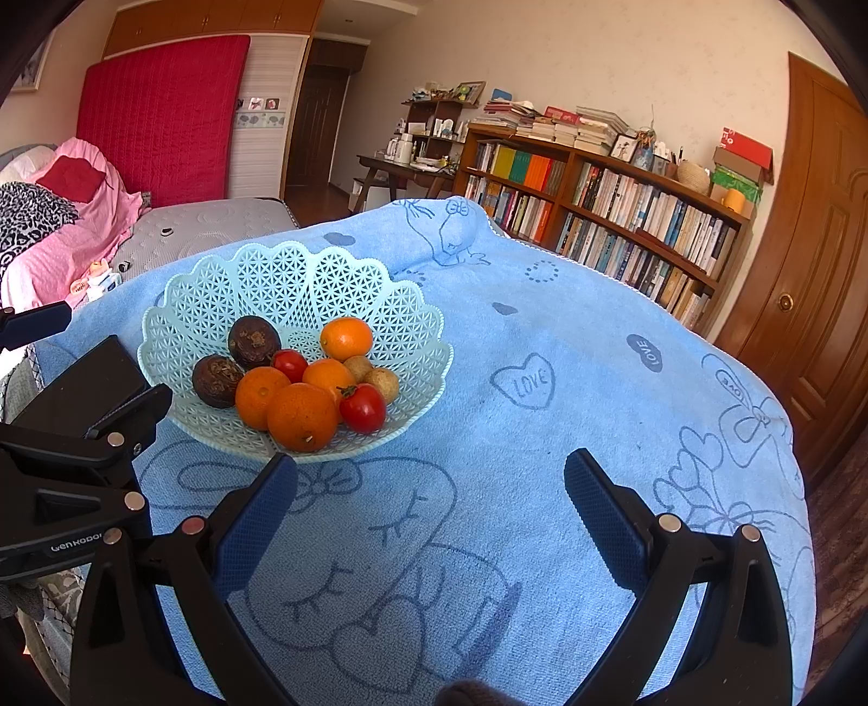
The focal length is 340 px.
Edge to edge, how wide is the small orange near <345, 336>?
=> 4.0 cm.
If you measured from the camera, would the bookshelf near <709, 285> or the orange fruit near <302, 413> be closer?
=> The orange fruit.
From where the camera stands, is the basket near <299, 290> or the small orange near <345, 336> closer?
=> The small orange.
